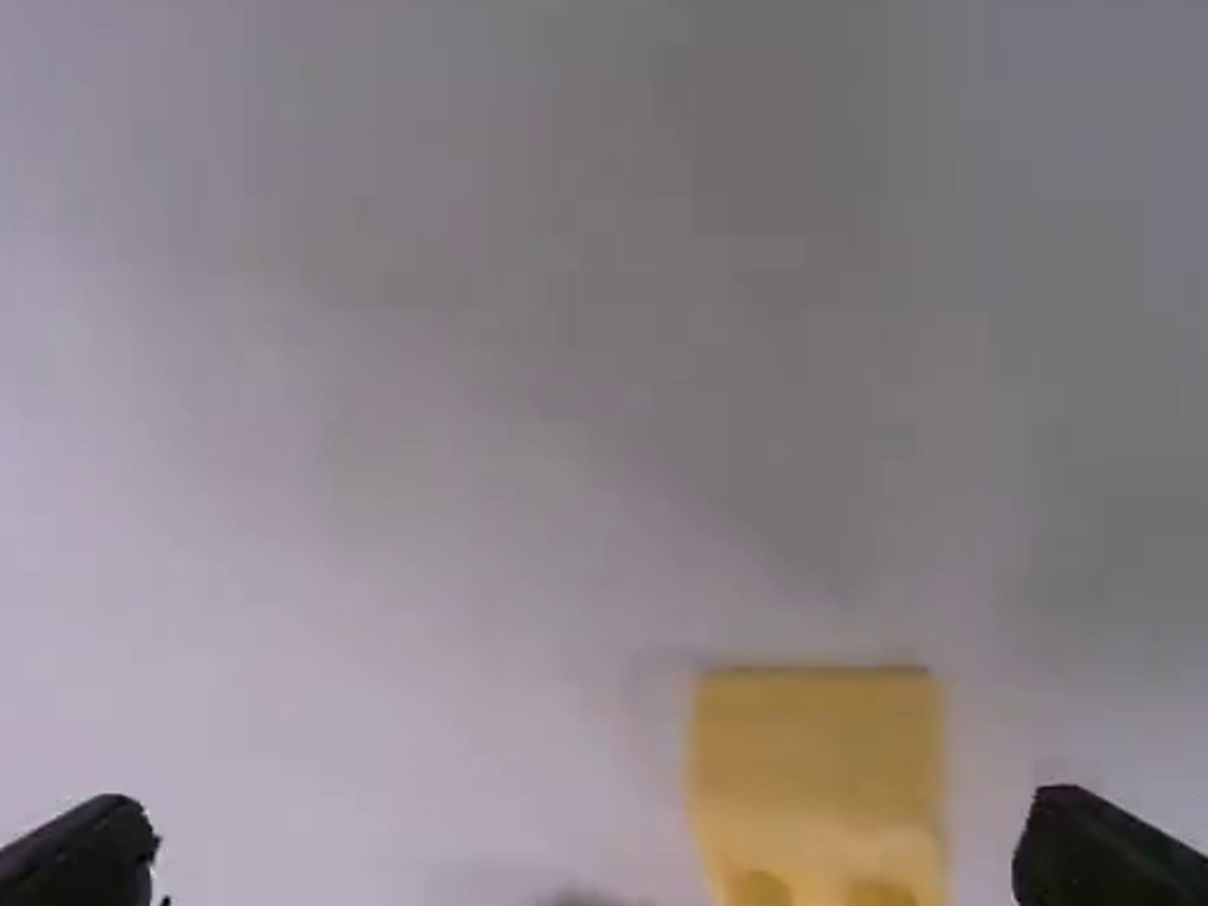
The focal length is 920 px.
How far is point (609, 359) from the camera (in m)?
0.106
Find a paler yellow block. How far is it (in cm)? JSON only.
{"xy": [818, 764], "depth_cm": 12.0}
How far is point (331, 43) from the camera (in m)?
0.092
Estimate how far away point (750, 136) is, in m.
0.087
